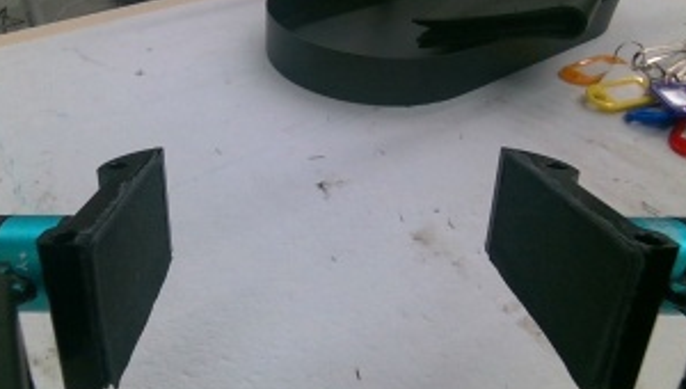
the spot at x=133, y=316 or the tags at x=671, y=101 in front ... The spot at x=133, y=316.
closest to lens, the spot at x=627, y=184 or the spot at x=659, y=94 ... The spot at x=627, y=184.
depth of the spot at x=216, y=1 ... 0.39 meters.
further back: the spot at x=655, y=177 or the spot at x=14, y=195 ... The spot at x=655, y=177.
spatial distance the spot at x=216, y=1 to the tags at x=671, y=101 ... 0.32 meters.
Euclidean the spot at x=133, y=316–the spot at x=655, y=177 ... 0.25 meters.
